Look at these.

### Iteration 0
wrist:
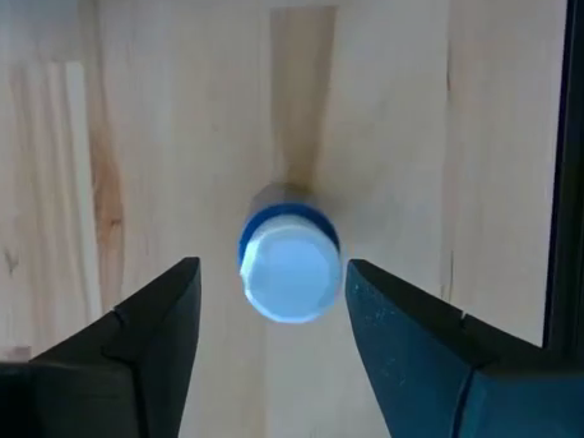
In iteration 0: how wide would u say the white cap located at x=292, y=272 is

approximately 0.027m


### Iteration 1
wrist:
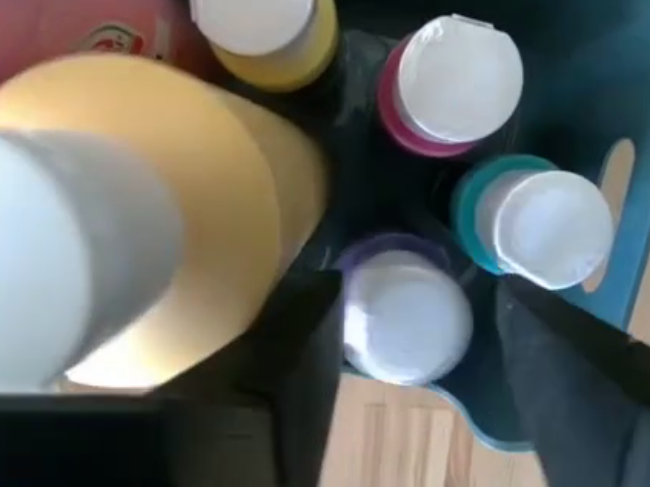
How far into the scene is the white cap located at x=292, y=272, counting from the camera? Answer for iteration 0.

approximately 0.112m

